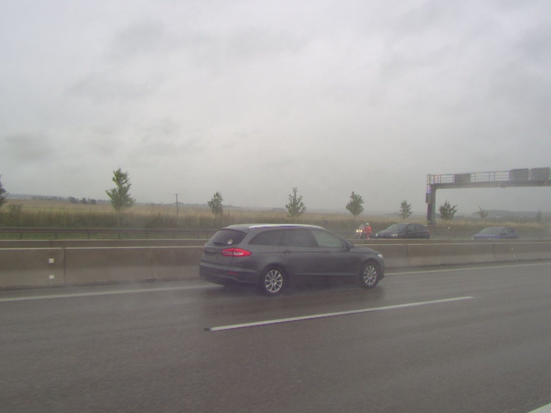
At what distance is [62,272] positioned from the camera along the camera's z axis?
28.6ft

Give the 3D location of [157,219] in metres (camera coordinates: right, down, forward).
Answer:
(-9.37, 1.01, 31.74)

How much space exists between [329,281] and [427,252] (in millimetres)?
7686

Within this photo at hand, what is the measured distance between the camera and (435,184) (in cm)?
5160

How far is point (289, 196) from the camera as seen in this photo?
46.8m

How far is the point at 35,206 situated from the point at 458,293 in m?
27.8

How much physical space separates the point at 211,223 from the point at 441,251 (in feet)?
69.3

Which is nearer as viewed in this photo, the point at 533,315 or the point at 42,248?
the point at 533,315

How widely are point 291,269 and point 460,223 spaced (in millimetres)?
54640

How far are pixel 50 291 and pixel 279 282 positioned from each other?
4539mm

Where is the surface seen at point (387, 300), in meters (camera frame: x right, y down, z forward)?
(2.12, 1.74, 8.05)

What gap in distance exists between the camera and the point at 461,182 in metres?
49.1

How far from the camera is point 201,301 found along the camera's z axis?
7251 millimetres

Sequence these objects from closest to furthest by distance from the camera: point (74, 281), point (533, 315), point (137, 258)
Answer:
point (137, 258) < point (533, 315) < point (74, 281)

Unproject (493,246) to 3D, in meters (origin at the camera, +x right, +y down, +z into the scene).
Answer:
(9.80, 1.74, 19.64)

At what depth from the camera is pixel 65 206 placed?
28.6 m

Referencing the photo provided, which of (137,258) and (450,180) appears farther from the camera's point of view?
(450,180)

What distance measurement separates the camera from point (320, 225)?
4190 cm

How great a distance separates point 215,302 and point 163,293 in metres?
1.00

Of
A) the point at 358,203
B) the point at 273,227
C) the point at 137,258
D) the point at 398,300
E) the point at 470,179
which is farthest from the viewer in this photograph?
the point at 358,203

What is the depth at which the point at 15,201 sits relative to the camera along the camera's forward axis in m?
26.5

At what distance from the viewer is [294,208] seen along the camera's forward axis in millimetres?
46829
